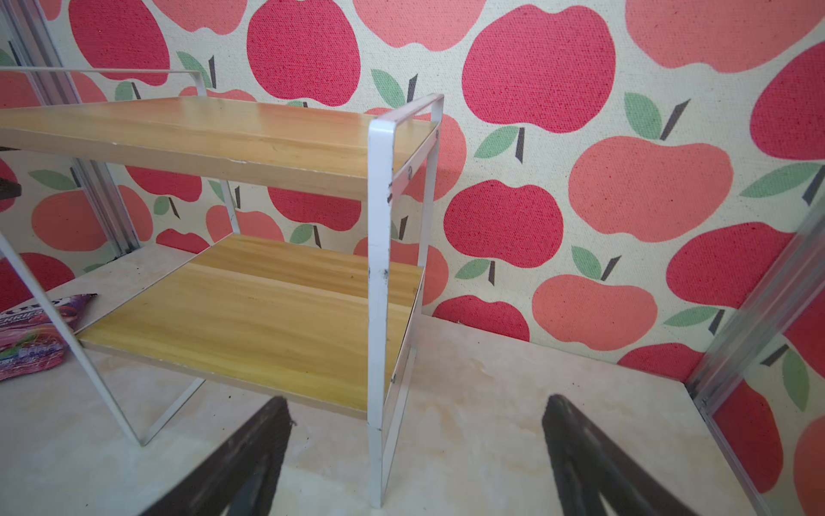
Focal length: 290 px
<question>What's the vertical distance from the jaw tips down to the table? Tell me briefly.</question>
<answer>The drop is 11.3 inches.</answer>
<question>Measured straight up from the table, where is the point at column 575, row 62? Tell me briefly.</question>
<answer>Its height is 15.7 inches.</answer>
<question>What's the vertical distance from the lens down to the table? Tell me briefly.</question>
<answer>The camera is at 14.9 inches.</answer>
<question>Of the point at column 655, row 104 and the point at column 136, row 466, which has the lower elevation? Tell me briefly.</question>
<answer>The point at column 136, row 466 is lower.</answer>
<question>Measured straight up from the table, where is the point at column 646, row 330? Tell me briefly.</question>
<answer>It's 2.1 inches up.</answer>
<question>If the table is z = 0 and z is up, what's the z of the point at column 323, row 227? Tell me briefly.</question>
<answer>It's 4.7 inches up.</answer>
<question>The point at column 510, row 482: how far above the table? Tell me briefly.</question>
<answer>Its height is 0.0 inches.</answer>
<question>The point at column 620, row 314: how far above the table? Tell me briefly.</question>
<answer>Its height is 2.9 inches.</answer>
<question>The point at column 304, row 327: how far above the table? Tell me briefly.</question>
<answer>Its height is 6.4 inches.</answer>
